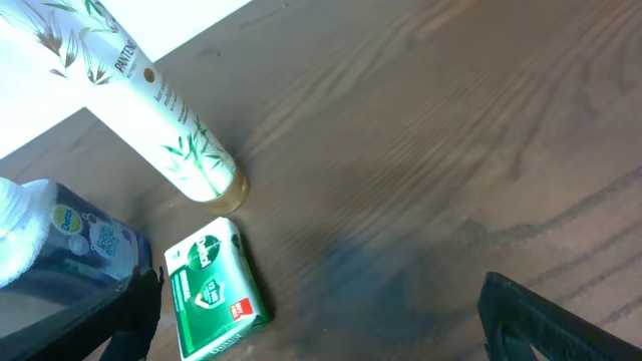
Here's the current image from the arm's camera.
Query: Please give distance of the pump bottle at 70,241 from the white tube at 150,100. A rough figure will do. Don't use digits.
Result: ten centimetres
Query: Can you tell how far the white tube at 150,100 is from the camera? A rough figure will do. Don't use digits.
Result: twenty-one centimetres
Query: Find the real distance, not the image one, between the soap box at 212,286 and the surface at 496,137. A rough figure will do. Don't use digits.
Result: twenty-three centimetres
